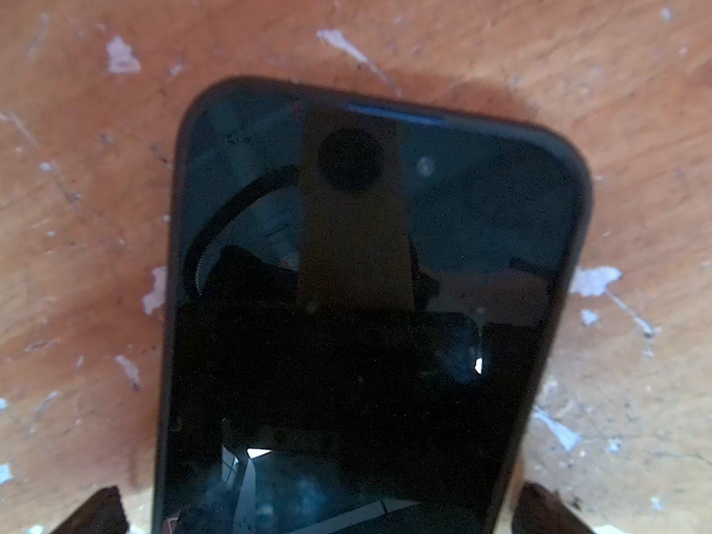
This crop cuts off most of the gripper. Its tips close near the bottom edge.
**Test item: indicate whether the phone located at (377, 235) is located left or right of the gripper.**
right

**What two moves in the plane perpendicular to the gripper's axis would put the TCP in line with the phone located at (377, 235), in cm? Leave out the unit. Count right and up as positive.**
[1.2, 5.8]

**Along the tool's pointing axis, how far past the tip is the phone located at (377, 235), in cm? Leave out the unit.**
1.0

